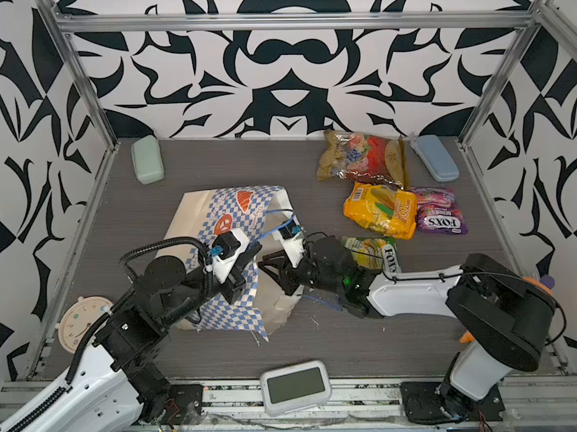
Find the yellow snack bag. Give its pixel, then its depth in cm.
(392, 211), 98.9 cm
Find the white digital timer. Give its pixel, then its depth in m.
(306, 385), 0.739 m
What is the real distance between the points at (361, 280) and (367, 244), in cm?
27.6
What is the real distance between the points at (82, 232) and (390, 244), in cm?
85.9
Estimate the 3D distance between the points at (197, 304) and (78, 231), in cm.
65.8
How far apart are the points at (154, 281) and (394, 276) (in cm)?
38.7
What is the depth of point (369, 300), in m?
0.649
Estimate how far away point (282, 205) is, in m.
0.833
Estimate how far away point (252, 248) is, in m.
0.666
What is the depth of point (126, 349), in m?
0.521
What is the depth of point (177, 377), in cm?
79.3
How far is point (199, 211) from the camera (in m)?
0.859
